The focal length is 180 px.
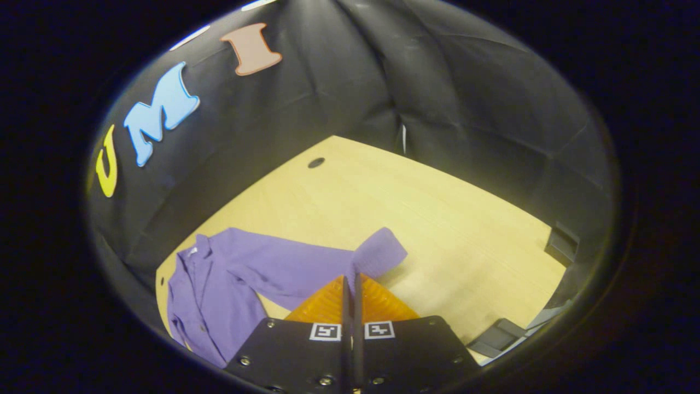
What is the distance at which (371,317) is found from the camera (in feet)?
0.254

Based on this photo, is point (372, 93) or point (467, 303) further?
point (372, 93)

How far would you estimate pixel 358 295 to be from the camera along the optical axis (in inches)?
4.13

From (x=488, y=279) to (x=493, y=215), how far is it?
0.359 feet

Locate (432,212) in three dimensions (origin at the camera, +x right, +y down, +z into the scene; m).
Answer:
(0.123, 0.019, 0.244)

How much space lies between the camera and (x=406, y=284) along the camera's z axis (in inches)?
7.21

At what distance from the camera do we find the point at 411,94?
443 mm

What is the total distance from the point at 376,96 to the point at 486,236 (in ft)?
1.931

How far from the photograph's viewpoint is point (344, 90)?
0.475 meters

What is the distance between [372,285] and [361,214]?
0.174 metres

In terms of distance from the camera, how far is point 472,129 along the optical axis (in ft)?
1.230

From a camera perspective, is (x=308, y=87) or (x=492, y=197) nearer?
(x=492, y=197)

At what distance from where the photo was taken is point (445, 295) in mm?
155

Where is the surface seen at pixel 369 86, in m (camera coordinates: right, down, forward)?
(0.066, -0.455, 0.491)

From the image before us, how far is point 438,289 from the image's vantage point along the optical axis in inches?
6.46

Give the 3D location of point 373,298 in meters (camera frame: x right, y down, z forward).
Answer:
(0.015, 0.073, 0.101)

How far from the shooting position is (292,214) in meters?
0.343

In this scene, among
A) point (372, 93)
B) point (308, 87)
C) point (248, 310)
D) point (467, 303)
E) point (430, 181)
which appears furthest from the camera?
point (372, 93)

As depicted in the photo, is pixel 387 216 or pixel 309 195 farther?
pixel 309 195

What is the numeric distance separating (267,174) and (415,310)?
58.6cm

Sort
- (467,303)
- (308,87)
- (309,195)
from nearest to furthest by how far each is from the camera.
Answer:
1. (467,303)
2. (309,195)
3. (308,87)

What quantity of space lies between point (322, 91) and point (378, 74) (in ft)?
0.727

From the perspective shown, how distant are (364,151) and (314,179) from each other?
0.152 m
